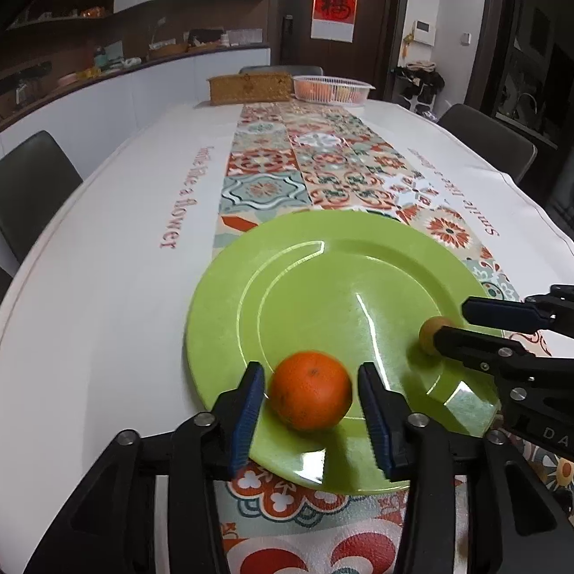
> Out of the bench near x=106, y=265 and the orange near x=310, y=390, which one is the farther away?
the bench
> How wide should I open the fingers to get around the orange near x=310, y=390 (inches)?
approx. 1.5 in
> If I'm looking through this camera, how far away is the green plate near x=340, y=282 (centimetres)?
approx. 20.4 cm
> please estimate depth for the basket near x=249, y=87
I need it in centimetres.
approx. 61.9 cm
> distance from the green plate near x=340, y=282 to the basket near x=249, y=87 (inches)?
approx. 30.8 in
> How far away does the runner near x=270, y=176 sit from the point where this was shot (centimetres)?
approx. 31.8 cm
